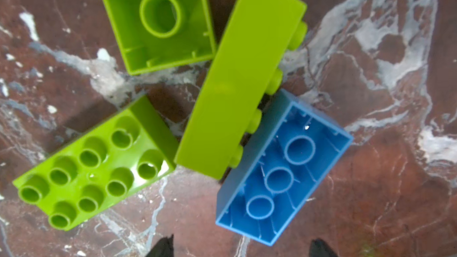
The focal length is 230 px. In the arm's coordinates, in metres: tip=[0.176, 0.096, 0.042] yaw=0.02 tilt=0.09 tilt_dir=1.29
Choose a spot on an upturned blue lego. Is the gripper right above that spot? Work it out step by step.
Upturned blue lego: at (280, 171)
Where the gripper would land: (234, 221)
Offset right in the image ~ 0.021 m
Offset up in the image ~ 0.023 m
Image right, in the arm's axes = (cos(yaw), sin(yaw)) = (cos(0.02), sin(0.02)) = (1.000, 0.020)
Image up, in the arm's axes = (-sin(yaw), cos(yaw)) = (-0.020, 1.000)
Move = offset right * image right + offset up * image up = 0.021 * (1.000, 0.020) + 0.023 * (-0.020, 1.000) = (0.021, 0.023) m
Target = tip + move = (0.176, 0.096) + (0.021, 0.023) = (0.197, 0.119) m
Length of the move = sqrt(0.021**2 + 0.023**2) = 0.031 m
Lined up (within 0.02 m)? 0.031 >= 0.02, so no
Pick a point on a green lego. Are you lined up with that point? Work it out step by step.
Green lego: at (241, 75)
Where the gripper would land: (234, 221)
Offset right in the image ~ 0.002 m
Offset up in the image ~ 0.067 m
Image right, in the arm's axes = (cos(yaw), sin(yaw)) = (cos(0.02), sin(0.02)) = (1.000, 0.020)
Image up, in the arm's axes = (-sin(yaw), cos(yaw)) = (-0.020, 1.000)
Move = offset right * image right + offset up * image up = 0.002 * (1.000, 0.020) + 0.067 * (-0.020, 1.000) = (0.001, 0.067) m
Target = tip + move = (0.176, 0.096) + (0.001, 0.067) = (0.177, 0.163) m
Length of the move = sqrt(0.001**2 + 0.067**2) = 0.067 m
Lined up (within 0.02 m)? 0.067 >= 0.02, so no
